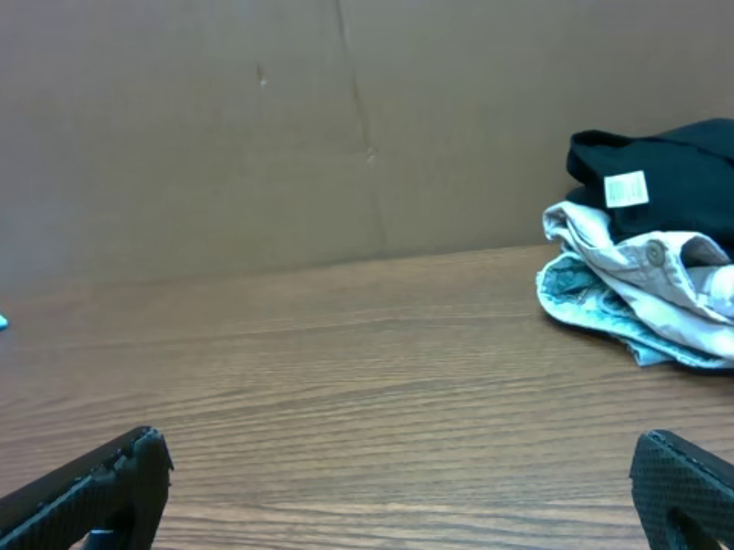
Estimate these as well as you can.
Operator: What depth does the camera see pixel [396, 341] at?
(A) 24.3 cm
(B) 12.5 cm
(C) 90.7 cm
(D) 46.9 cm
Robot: D
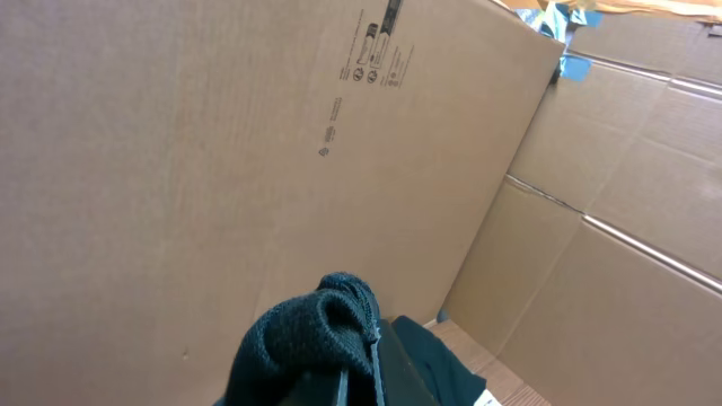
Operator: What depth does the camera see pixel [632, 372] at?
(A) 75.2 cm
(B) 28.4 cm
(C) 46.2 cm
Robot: A
